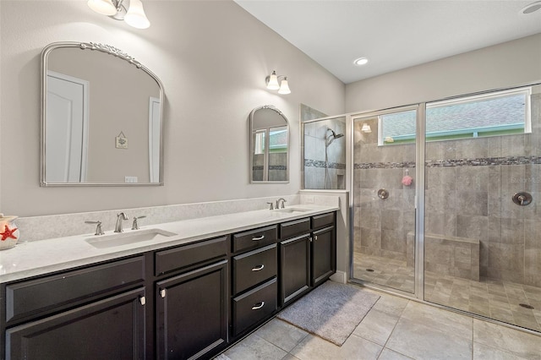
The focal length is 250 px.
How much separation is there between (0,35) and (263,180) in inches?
83.2

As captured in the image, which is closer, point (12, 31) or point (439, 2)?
point (12, 31)

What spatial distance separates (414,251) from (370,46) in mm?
2526

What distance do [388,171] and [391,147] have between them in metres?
0.29

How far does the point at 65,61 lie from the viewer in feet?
4.76

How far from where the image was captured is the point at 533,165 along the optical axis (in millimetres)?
2623

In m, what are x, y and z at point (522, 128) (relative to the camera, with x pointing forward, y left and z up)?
(2.73, -2.76, 0.56)

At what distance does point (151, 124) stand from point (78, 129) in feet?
1.45

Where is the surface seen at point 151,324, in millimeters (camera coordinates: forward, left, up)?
(1267, 604, -737)

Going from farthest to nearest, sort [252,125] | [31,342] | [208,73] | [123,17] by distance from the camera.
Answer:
1. [252,125]
2. [208,73]
3. [123,17]
4. [31,342]

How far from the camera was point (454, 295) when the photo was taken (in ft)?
8.29

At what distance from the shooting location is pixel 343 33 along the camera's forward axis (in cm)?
291

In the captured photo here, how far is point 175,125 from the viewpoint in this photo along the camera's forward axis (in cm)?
197

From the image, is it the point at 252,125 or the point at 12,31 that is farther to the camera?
the point at 252,125

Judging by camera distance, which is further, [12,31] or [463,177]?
[463,177]

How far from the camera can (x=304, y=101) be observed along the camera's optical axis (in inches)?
135

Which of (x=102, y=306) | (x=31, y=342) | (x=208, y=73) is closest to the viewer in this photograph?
(x=31, y=342)

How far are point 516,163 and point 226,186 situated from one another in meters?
3.16

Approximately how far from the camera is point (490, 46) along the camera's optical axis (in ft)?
10.2

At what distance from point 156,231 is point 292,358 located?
1.24 metres

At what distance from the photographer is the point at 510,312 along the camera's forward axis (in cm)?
223

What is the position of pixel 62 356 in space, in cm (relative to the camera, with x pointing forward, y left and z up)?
(101, 84, -71)

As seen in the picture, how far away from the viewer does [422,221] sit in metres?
2.58
